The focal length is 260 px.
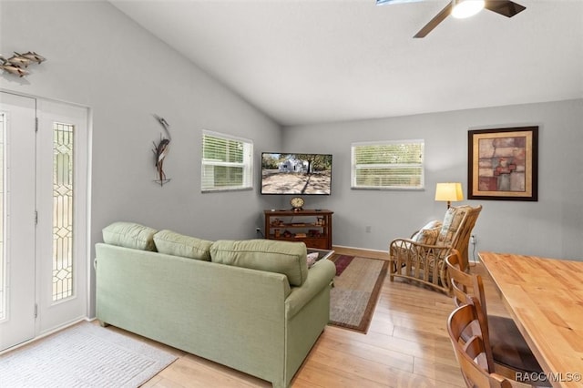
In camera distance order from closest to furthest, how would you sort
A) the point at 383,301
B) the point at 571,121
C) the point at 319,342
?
1. the point at 319,342
2. the point at 383,301
3. the point at 571,121

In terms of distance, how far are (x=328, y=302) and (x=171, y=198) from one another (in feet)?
7.54

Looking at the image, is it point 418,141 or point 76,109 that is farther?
point 418,141

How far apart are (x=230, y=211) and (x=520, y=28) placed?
4180 mm

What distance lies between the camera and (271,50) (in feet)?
10.4

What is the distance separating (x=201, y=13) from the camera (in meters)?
2.69

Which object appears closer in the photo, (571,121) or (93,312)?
(93,312)

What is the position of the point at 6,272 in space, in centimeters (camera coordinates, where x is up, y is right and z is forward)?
(-61, -221, 205)

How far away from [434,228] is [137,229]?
3.50 meters

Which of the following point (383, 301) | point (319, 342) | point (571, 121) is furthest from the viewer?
point (571, 121)

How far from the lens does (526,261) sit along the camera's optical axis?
174 cm

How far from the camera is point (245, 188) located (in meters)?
4.80

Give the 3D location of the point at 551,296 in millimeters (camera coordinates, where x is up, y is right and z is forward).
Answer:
(-470, 1193, 1207)

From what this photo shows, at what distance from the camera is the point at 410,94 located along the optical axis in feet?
13.0

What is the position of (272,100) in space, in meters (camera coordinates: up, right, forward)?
(1.64, -0.33, 4.62)

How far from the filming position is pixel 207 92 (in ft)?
12.6

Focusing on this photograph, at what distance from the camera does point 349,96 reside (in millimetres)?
4195

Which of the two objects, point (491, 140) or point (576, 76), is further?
point (491, 140)

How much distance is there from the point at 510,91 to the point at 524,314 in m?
3.94

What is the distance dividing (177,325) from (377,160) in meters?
4.31

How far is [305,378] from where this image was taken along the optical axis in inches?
69.1

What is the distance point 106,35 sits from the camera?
261 cm

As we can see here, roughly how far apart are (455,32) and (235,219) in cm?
381
